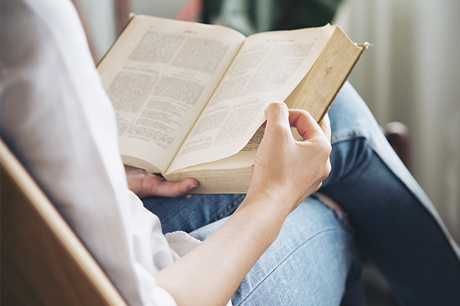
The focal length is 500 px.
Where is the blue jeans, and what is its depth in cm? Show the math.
Pixel: (334, 246)
Opposite edges: (163, 229), (441, 223)
Size in the image = √((441 − 163)² + (229 − 223)²) = 278 px
Actual size ≈ 36.1 cm
Depth = focal length × actual size ÷ size in the image = 500 × 36.1 ÷ 278 = 64.9 cm
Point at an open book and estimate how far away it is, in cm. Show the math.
Pixel: (215, 93)
Opposite edges: (116, 114), (356, 61)
Size in the image = √((356 − 116)² + (114 − 61)²) = 246 px
Actual size ≈ 28.4 cm
Depth = focal length × actual size ÷ size in the image = 500 × 28.4 ÷ 246 = 57.7 cm
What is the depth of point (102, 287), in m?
0.315
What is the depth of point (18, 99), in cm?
32.1
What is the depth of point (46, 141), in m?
0.324
